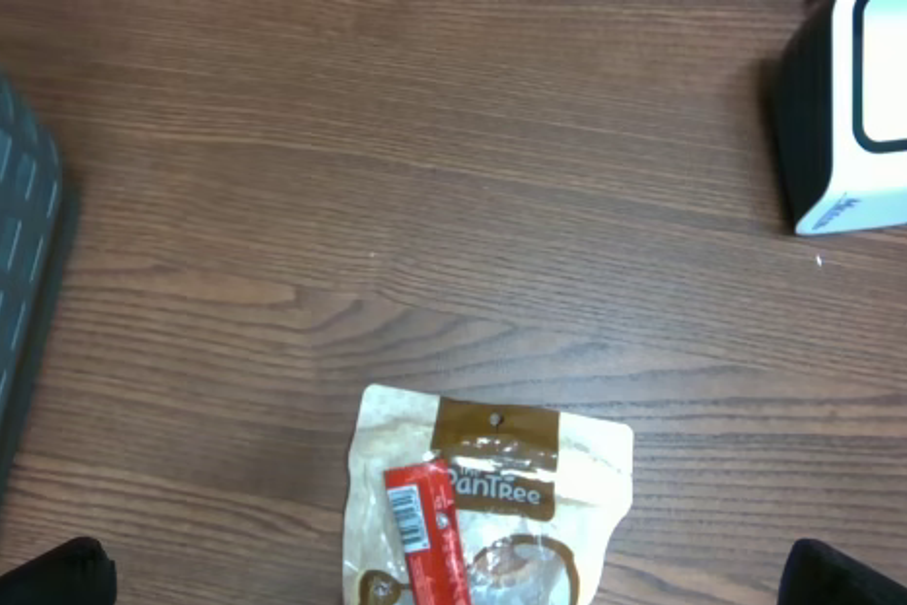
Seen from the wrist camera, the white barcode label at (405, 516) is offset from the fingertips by 16 mm left.
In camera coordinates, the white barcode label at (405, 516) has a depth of 325 mm.
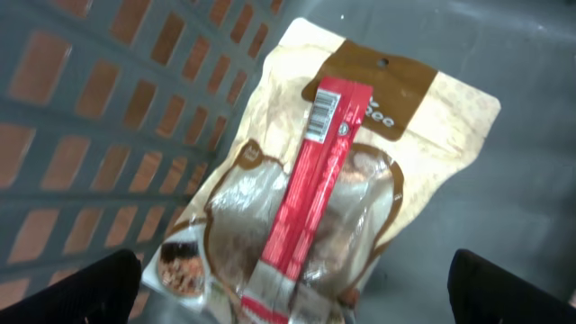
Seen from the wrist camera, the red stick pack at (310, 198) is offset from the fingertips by 14 mm right.
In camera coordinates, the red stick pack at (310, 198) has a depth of 181 mm.
